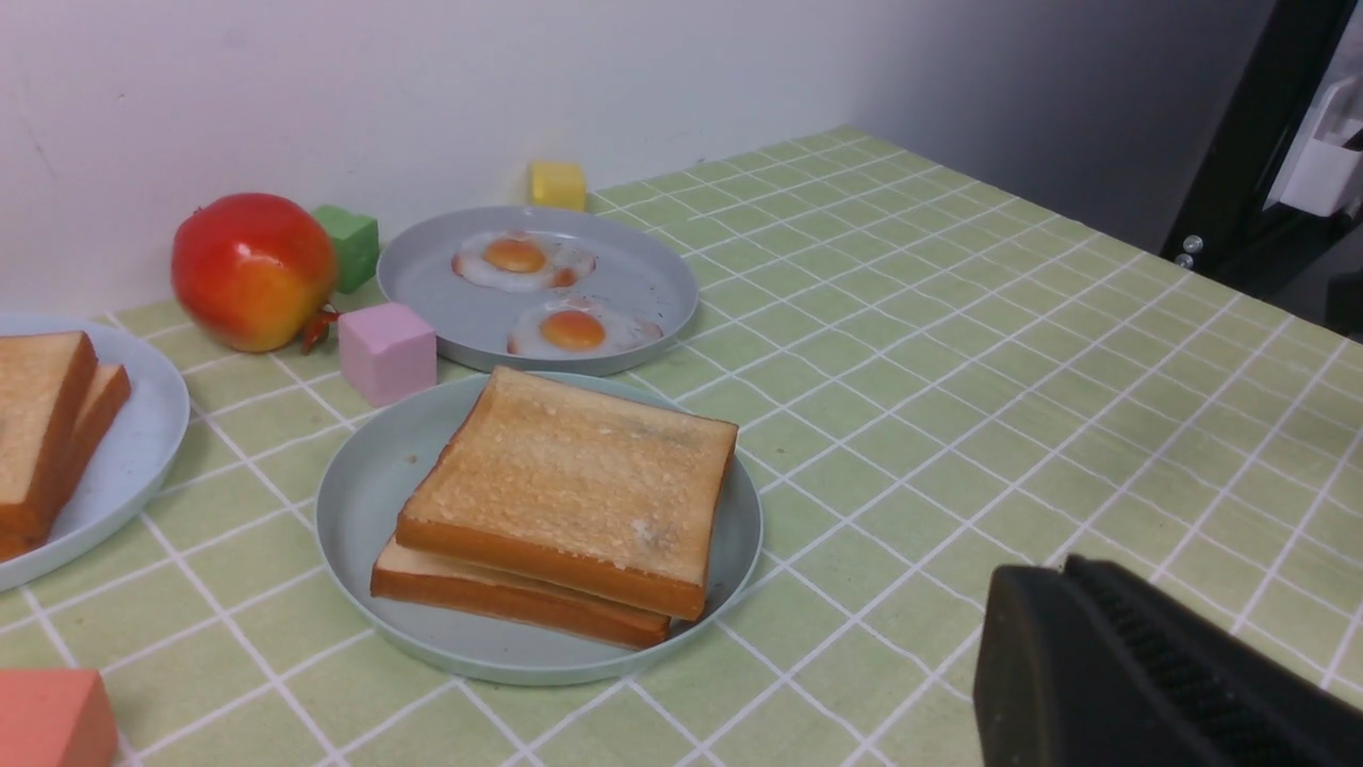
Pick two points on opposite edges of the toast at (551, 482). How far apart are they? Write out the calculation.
Actual span ≈ 10.9 cm
Edge pixels: (441, 455), (712, 522)
Span in the image = √((712 − 441)² + (522 − 455)²) = 279 px
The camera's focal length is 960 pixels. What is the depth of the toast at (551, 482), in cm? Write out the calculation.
Depth = focal length × actual span / span in the image = 960 × 10.9 / 279 = 37.5 cm
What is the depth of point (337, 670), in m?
0.344
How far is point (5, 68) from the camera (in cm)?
42.7
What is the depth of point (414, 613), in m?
0.368
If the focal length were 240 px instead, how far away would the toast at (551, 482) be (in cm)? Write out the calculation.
Depth = focal length × actual span / span in the image = 240 × 10.9 / 279 = 9.4 cm
